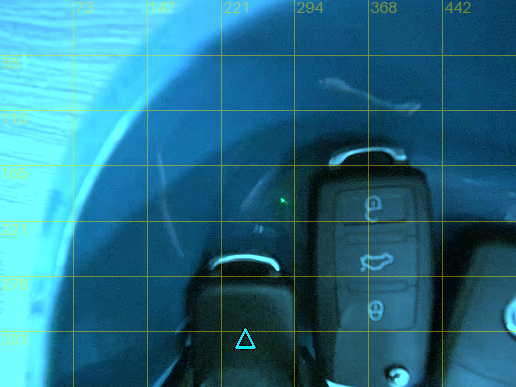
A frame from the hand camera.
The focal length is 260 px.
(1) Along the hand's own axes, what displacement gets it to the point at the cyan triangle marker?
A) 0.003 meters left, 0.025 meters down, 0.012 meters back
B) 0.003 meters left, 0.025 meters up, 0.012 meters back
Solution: B)
